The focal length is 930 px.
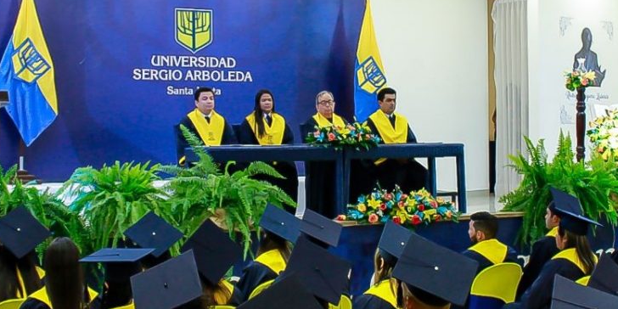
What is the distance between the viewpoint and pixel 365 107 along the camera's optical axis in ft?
37.6

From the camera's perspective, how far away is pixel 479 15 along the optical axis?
12.8m

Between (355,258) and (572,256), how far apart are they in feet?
5.95

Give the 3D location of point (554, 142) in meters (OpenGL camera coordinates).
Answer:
(3.22, 0.16, -12.20)

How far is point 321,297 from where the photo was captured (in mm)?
3410

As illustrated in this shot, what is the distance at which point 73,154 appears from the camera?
10.0 metres

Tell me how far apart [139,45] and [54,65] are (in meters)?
0.97

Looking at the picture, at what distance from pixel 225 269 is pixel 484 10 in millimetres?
9766

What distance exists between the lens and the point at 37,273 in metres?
4.08

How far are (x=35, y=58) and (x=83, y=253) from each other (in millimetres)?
4771

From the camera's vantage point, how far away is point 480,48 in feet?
42.0

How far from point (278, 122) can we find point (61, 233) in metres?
3.94

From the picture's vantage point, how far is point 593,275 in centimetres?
342

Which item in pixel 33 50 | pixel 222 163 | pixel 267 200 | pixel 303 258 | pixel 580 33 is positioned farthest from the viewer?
pixel 580 33

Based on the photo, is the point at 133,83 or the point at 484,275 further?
the point at 133,83

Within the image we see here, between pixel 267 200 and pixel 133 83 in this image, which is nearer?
pixel 267 200

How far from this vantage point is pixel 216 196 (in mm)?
5523

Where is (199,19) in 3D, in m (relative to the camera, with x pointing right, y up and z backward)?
(-1.25, 1.55, -10.62)

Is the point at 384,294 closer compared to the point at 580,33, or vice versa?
the point at 384,294

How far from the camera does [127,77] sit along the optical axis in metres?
10.3

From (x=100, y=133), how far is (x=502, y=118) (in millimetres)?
5596

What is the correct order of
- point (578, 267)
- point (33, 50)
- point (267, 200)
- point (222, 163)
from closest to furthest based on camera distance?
point (578, 267) → point (267, 200) → point (222, 163) → point (33, 50)

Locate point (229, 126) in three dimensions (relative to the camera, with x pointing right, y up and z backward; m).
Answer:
(-0.77, 0.28, -8.98)
